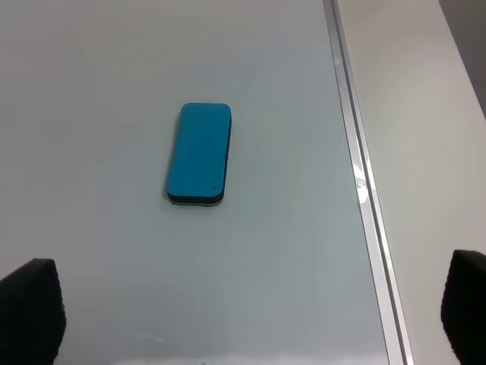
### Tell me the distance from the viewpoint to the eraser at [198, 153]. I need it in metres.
0.428 metres

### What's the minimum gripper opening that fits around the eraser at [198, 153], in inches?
2.0 inches

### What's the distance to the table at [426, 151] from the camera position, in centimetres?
46.0 centimetres

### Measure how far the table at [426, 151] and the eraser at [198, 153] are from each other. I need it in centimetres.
22.4 centimetres

